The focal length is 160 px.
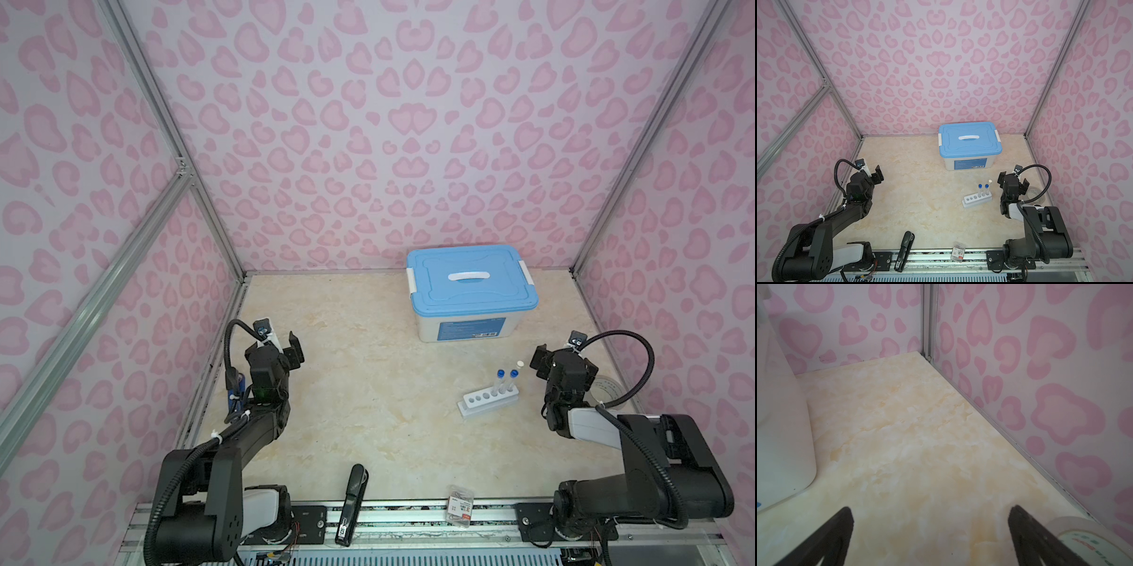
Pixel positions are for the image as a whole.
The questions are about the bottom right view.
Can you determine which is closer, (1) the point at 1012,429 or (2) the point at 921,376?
(1) the point at 1012,429

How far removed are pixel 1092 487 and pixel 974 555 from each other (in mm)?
202

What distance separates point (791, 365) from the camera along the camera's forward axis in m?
0.325

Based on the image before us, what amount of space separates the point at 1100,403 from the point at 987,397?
181 millimetres

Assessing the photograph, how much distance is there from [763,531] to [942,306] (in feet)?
1.584

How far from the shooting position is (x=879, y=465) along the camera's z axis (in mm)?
204

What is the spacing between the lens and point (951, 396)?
0.321 metres

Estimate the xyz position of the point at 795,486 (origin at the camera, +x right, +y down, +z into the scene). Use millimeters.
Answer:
(-163, 62, 155)

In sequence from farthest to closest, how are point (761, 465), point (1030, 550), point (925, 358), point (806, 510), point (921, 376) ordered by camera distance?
point (925, 358), point (921, 376), point (806, 510), point (761, 465), point (1030, 550)

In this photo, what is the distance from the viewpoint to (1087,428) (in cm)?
23.0

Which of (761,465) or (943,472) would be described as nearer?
(761,465)

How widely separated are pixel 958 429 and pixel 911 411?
0.293 feet

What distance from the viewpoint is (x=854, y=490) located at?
180mm

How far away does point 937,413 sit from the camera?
0.934 feet

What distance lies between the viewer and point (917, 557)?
150mm

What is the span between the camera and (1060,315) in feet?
0.718

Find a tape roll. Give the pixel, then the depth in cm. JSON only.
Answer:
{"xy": [1086, 540], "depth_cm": 14.8}

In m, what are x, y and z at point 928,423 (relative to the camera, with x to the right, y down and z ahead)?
(-0.028, -0.002, 0.266)
